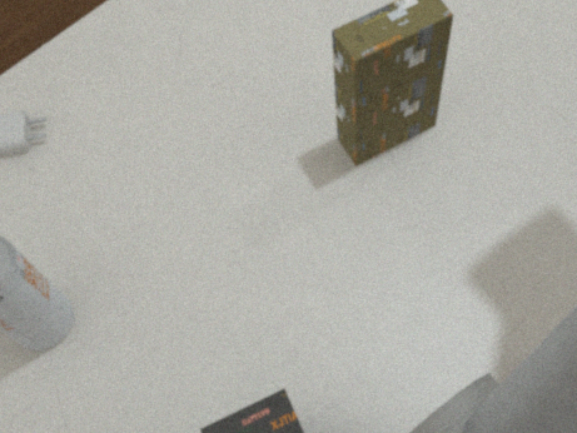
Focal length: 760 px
Question: Estimate depth: the can at (8, 292). Use m.
Answer: 0.568 m.

Question: Q: distance between pixel (192, 212) and the can at (8, 292) (m)?
Answer: 0.198 m.

Question: Give the depth of the box at (389, 73) relative to the camera. Use m.
Answer: 0.613 m.

Question: If I'm looking through this camera, how far away is pixel (312, 40) (m)?
Answer: 0.794 m.

Question: Report the depth value at pixel (406, 10). Use m.
Answer: 0.591 m.

Question: How far would I have to move to get from the box at (389, 73) to pixel (49, 397) in a straight line (m)?
Answer: 0.390 m.

Question: Distance from camera to pixel (119, 152): does it exceed 0.3 m?
Answer: Yes.

Question: Guess how far pixel (312, 50) is from the lens. Use m.
Answer: 0.788 m.

